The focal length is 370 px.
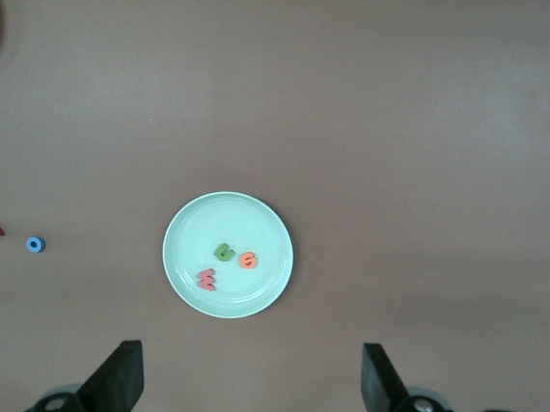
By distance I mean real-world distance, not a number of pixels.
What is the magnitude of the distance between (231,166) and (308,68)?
183 millimetres

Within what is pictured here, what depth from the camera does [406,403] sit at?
105 mm

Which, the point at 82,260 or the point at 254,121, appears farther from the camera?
the point at 82,260

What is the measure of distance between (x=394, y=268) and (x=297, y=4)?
417 millimetres

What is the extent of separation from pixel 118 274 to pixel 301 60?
44.1 cm

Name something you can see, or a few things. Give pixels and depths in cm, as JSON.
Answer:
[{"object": "green plate", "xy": [192, 233], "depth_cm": 58.3}]

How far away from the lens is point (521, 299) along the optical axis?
0.573 m

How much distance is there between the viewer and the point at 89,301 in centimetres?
61.7

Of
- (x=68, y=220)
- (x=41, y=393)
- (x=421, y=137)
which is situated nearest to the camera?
(x=421, y=137)

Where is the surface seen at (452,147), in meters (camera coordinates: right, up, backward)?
(0.262, 0.087, -0.548)

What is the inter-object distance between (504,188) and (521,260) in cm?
11.6

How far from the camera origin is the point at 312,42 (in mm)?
540

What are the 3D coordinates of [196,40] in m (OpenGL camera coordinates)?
(-0.114, 0.242, -0.549)

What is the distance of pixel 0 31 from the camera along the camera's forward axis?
1.853ft

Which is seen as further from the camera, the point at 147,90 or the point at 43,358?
the point at 43,358

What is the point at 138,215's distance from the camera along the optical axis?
0.591m

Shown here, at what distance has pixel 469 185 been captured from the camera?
554mm

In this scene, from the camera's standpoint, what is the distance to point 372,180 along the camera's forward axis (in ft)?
1.843
